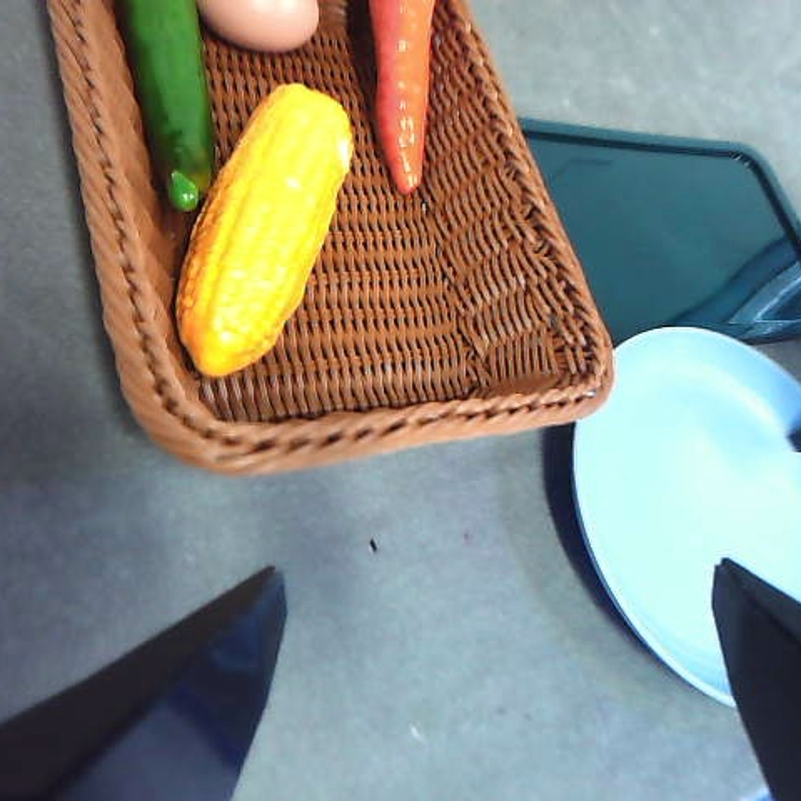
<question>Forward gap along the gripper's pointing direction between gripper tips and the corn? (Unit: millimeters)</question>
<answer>187</answer>
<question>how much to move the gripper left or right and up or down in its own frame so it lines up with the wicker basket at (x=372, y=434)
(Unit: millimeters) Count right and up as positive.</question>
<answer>-45, -31</answer>
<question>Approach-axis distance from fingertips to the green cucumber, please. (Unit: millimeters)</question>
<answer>238</answer>
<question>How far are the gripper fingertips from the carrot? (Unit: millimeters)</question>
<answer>314</answer>
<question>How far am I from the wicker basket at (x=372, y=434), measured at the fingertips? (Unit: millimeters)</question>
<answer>146</answer>
